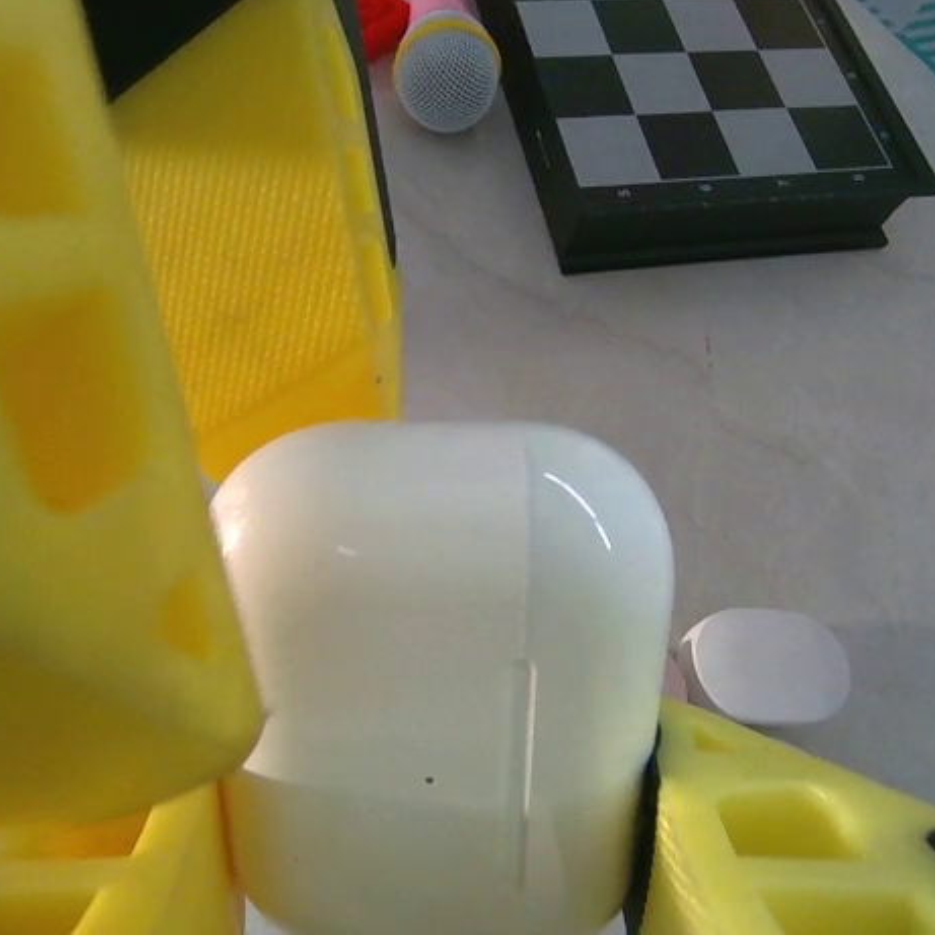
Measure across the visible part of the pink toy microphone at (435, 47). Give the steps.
Actual size ≈ 4.6 cm
Edge pixels: (398, 47), (495, 47)
Size in the image = 495 − 398 = 97 px
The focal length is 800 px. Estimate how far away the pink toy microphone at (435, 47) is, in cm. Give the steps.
Depth = focal length × actual size ÷ size in the image = 800 × 4.6 ÷ 97 = 37.9 cm
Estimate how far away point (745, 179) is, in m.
0.363
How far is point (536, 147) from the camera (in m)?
0.389
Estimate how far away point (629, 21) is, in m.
0.398
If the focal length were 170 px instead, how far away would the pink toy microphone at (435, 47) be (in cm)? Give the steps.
Depth = focal length × actual size ÷ size in the image = 170 × 4.6 ÷ 97 = 8.1 cm
